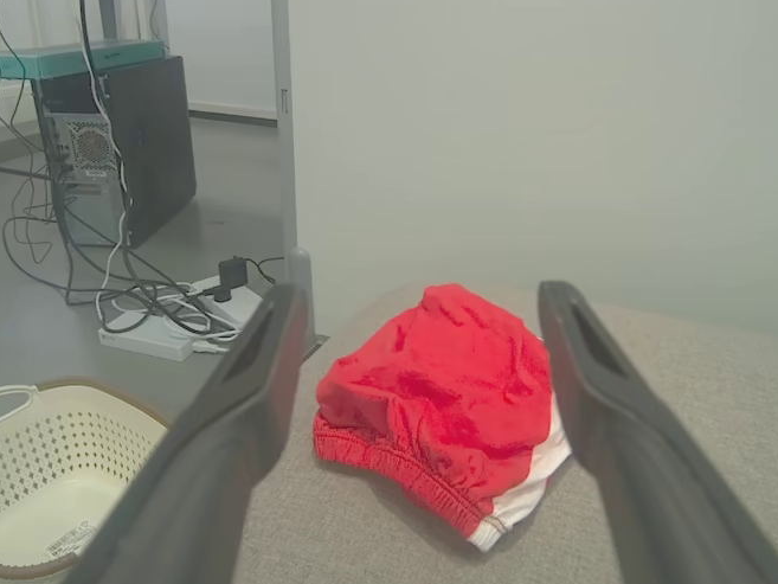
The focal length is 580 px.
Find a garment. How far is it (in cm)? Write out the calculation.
Pixel: (444, 398)
Opposite edges: (354, 349), (558, 468)
Size in the image = √((558 - 354)² + (468 - 349)²) = 236 px
True size ≈ 15.2 cm
Depth = focal length · true size / size in the image = 580 · 15.2 / 236 = 37.4 cm
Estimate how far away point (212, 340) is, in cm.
117.0
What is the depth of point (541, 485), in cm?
32.8
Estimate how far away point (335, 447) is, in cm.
35.2
